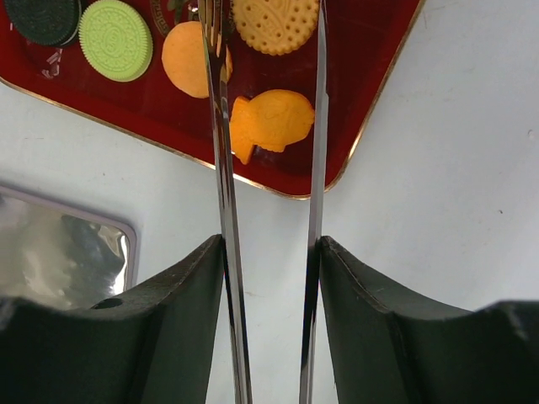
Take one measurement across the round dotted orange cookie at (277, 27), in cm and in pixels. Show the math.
Physical span ≈ 4.5 cm
Edge pixels: (236, 27), (315, 27)
Span in the image = 315 − 236 = 79 px
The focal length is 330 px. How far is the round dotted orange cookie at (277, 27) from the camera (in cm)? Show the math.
Distance from the camera = focal length × physical span ÷ span in the image = 330 × 4.5 ÷ 79 = 18.8 cm
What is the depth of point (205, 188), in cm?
23.2
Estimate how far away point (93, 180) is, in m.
0.242
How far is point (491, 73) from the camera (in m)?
0.187
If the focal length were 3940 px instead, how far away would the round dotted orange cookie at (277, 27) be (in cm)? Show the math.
Distance from the camera = focal length × physical span ÷ span in the image = 3940 × 4.5 ÷ 79 = 224.4 cm
